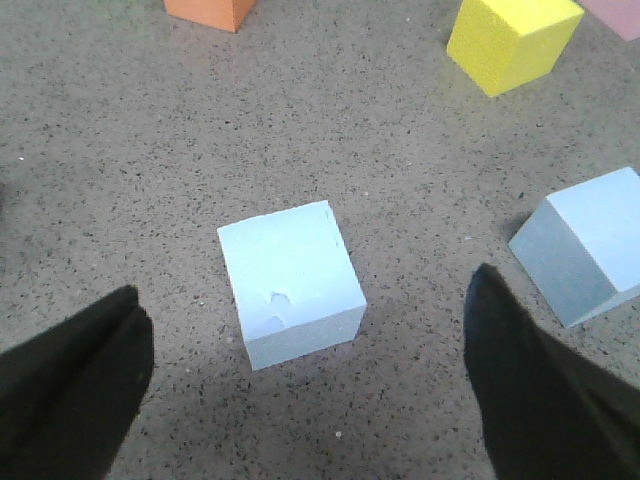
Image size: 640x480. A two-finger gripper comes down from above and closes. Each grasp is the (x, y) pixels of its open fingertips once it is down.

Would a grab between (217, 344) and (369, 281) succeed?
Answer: Yes

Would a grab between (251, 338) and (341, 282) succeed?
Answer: No

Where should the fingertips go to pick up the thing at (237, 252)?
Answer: [[215, 309], [360, 268]]

